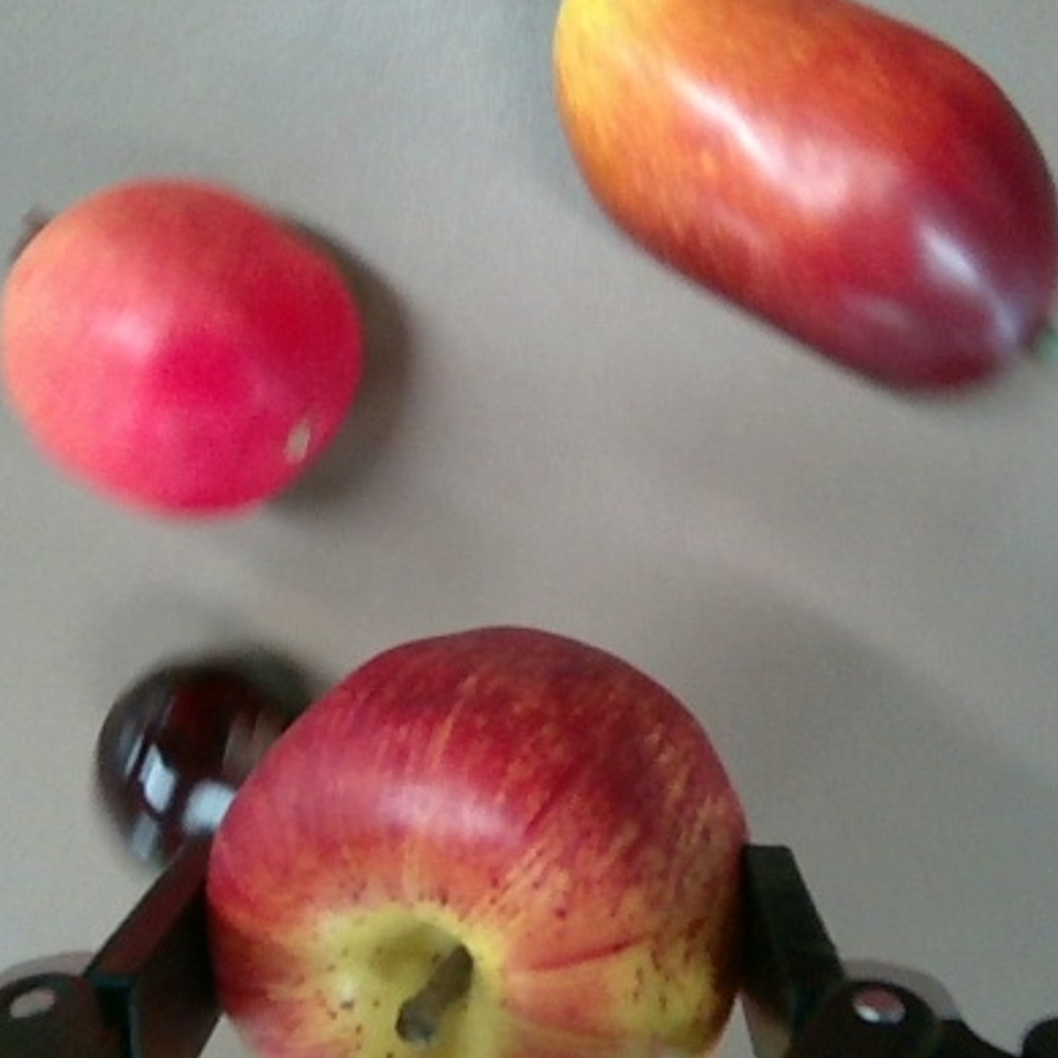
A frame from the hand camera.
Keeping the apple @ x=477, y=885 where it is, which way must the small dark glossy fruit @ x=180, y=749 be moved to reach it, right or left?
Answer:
right
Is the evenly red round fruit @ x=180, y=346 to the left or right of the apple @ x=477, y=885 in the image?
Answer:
left
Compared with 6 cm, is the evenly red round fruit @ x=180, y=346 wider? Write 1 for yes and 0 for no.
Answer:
1
